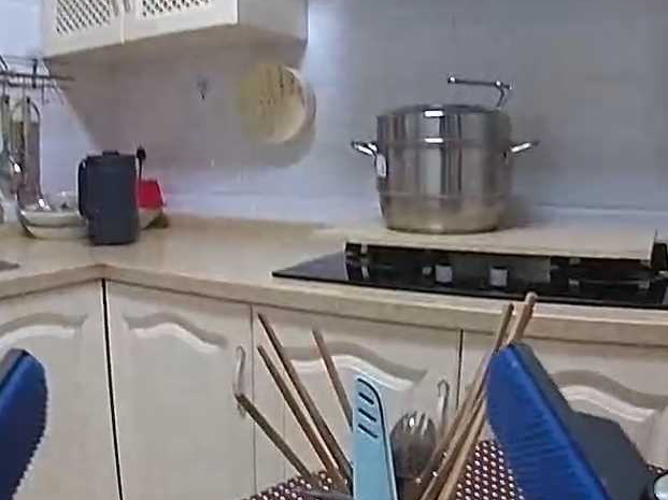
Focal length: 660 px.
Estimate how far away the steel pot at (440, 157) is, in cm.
122.2
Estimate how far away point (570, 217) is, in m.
1.319
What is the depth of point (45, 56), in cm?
180.5
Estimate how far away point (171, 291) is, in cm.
124.3
